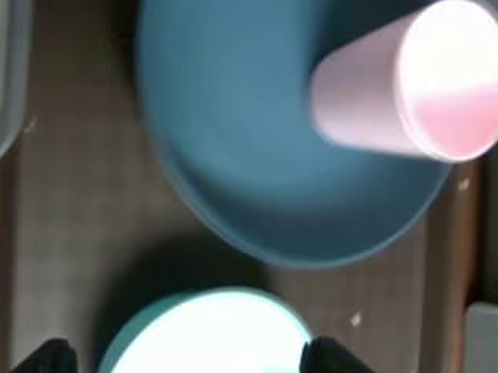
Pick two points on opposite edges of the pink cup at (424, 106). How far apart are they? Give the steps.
Real span: about 7.2 cm
Opposite edges: (387, 25), (450, 161)
Apparent span = sqrt((450 - 387)^2 + (161 - 25)^2) = 150 px
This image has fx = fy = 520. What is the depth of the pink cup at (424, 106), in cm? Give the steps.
Distance from the camera = focal length * real span / apparent span = 520 * 7.2 / 150 = 25.0 cm
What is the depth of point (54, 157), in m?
0.253
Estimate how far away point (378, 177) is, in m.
0.312
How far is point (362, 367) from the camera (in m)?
0.078
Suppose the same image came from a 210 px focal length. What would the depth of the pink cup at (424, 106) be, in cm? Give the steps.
Distance from the camera = focal length * real span / apparent span = 210 * 7.2 / 150 = 10.1 cm
